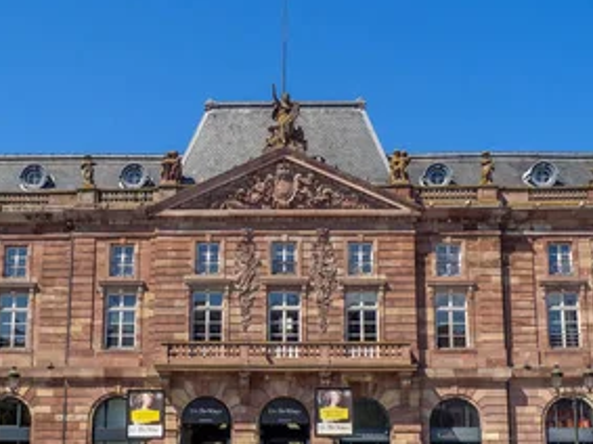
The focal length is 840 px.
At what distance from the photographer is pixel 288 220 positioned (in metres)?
39.9

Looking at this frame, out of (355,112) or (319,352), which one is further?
(355,112)

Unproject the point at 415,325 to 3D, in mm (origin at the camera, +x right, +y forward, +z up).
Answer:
(5485, 38810, -4799)

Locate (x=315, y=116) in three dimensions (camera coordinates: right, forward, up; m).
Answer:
(0.97, 46.27, 5.62)

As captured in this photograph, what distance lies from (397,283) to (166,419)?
1227cm

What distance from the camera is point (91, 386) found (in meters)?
38.2

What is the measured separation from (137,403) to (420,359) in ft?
42.5

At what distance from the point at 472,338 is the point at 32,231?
21682mm

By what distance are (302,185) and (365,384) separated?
986 centimetres

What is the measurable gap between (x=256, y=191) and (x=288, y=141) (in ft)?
9.84

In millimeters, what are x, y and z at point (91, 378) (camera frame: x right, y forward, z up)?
(-9539, 38113, -7224)

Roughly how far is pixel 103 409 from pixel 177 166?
12.2 m

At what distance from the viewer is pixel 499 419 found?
124 ft

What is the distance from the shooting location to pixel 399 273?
3937 cm

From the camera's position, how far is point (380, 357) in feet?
122

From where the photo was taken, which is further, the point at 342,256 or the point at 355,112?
the point at 355,112

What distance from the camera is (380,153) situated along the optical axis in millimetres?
44389

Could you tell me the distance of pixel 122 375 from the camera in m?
38.0

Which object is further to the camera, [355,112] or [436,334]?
[355,112]

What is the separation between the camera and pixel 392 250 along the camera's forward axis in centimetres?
3973

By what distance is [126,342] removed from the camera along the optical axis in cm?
3908
